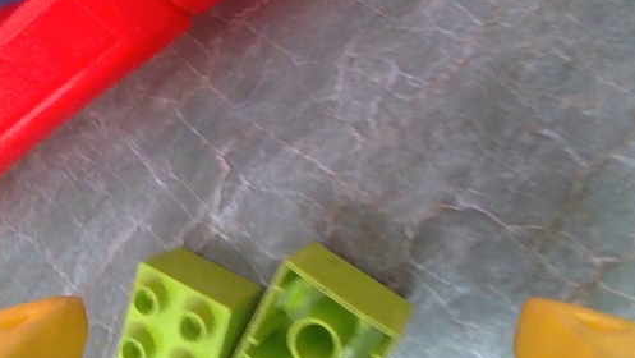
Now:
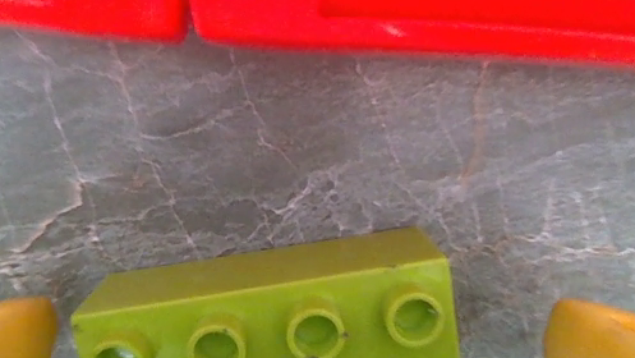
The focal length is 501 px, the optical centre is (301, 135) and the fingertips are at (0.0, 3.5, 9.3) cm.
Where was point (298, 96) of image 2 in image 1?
[300, 22]
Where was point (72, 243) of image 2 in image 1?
[237, 194]
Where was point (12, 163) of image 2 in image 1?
[186, 167]
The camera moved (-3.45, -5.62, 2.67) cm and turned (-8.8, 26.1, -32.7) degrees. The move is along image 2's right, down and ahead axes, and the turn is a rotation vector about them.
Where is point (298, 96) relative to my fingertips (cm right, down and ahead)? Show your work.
Same point in image 1: (300, 22)
Lens distortion: small
Corrected for the turn = (300, 22) rotated by (8.8, -26.1, 32.7) degrees = (160, -121)
Disparity in y = -121 − 96 = -217 px
Pixels from centre = -121 − 135 = -256 px
Depth = (focal length × move down − pixels from centre × move ahead) / disparity = (501 × (-5.62) − (-256) × 2.67) / (-217) = (-2815.62 − (-683.52)) / (-217) = -2132.1 / (-217) = 9.8 cm
Right of the camera = (x − centre x) × depth / focal length = (298 − 301) × 9.8 / 501 = -0.1 cm
Down from the camera = (y − centre y) × depth / focal length = (96 − 135) × 9.8 / 501 = -0.8 cm
From the fingertips = (right, down, depth) − fingertips = (-0.1, -0.8, 9.8) − (0.0, 3.5, 9.3) = (-0.1, -4.3, 0.5) cm
Would the fingertips close on that exact spot? no
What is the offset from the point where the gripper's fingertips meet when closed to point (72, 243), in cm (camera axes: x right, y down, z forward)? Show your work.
Same point in image 1: (237, 194)
Lens distortion: small
Corrected for the turn = (237, 194) rotated by (8.8, -26.1, 32.7) degrees = (-19, -2)
Disparity in y = -2 − 243 = -245 px
Pixels from centre = -2 − 135 = -137 px
Depth = (focal length × move down − pixels from centre × move ahead) / disparity = (501 × (-5.62) − (-137) × 2.67) / (-245) = (-2815.62 − (-365.79)) / (-245) = -2449.83 / (-245) = 10.0 cm
Right of the camera = (x − centre x) × depth / focal length = (72 − 301) × 10.0 / 501 = -4.6 cm
Down from the camera = (y − centre y) × depth / focal length = (243 − 135) × 10.0 / 501 = 2.2 cm
From the fingertips = (right, down, depth) − fingertips = (-4.6, 2.2, 10.0) − (0.0, 3.5, 9.3) = (-4.6, -1.3, 0.7) cm
Would the fingertips close on that exact spot? maybe
